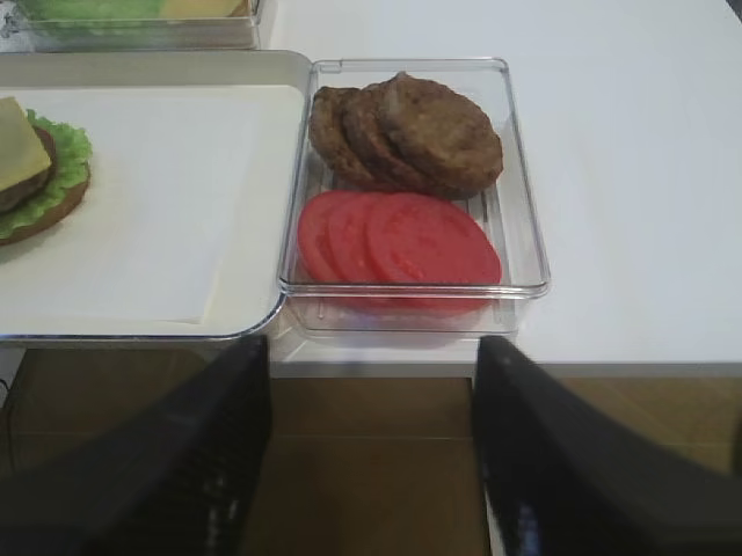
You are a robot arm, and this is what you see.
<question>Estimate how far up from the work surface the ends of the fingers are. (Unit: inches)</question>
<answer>approximately 6.4 inches</answer>
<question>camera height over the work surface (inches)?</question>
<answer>approximately 10.8 inches</answer>
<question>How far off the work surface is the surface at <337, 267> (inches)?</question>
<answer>approximately 1.4 inches</answer>
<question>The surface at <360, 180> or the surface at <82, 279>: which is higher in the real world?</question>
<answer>the surface at <360, 180></answer>
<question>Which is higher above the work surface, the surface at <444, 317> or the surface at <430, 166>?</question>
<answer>the surface at <430, 166></answer>
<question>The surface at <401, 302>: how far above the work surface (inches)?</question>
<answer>approximately 1.2 inches</answer>
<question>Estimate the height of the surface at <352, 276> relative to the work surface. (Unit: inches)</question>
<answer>approximately 1.4 inches</answer>
